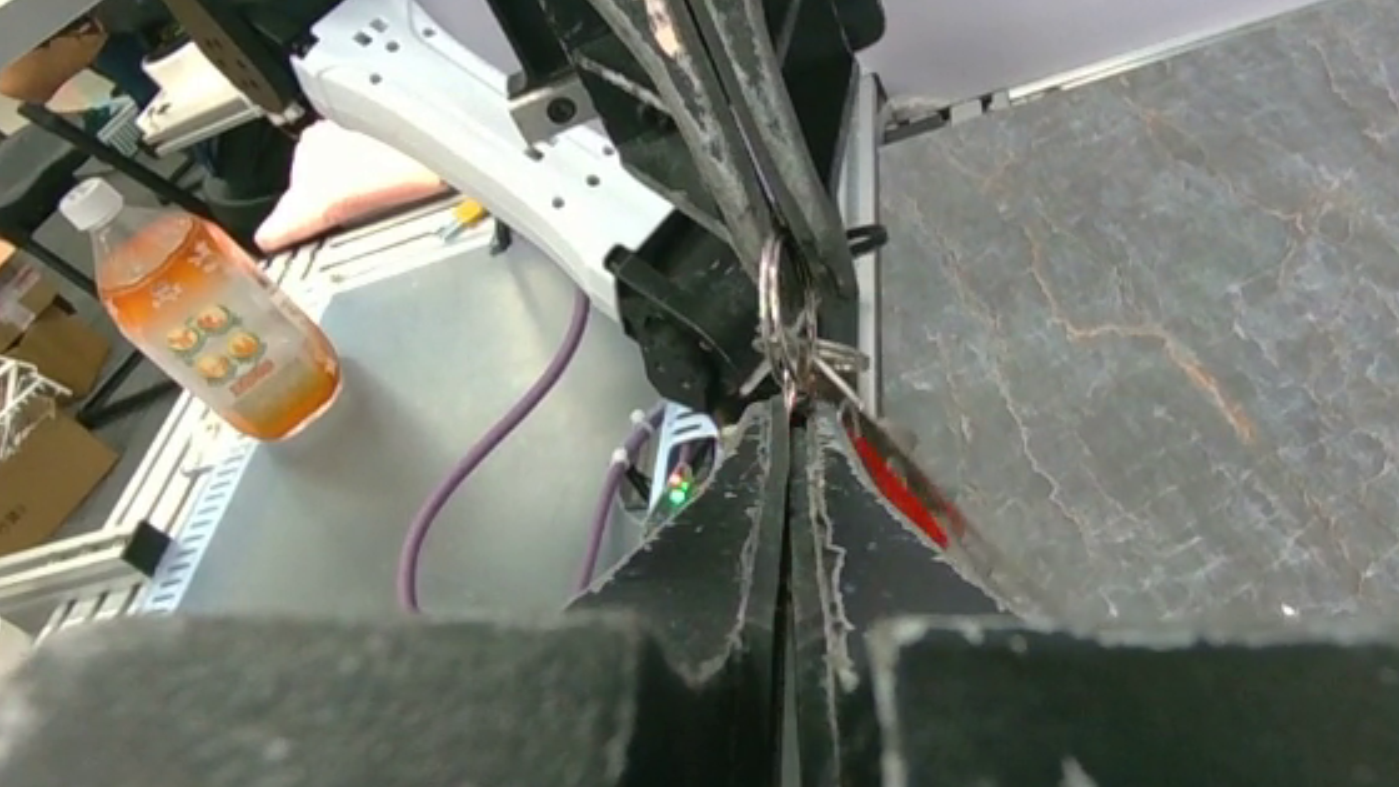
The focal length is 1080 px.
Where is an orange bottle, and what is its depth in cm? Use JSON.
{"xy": [201, 311], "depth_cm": 67.5}
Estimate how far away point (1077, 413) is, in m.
0.50
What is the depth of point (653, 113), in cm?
20.8
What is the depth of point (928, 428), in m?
0.53
